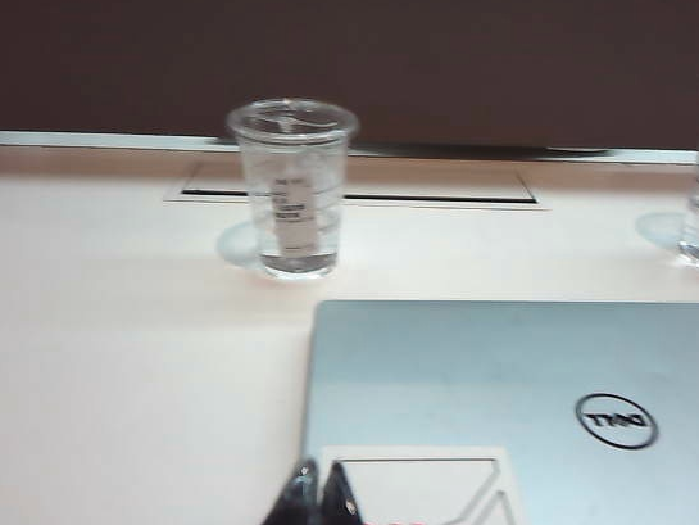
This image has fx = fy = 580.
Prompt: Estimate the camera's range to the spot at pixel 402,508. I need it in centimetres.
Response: 26.1 cm

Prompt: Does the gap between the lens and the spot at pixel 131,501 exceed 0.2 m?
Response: yes

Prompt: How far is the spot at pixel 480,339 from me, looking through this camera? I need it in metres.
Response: 0.367 m

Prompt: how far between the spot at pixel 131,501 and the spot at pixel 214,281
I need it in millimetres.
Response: 202 mm

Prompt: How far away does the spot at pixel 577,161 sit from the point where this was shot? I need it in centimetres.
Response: 73.3 cm

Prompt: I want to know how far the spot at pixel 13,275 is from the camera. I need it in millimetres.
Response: 467 mm

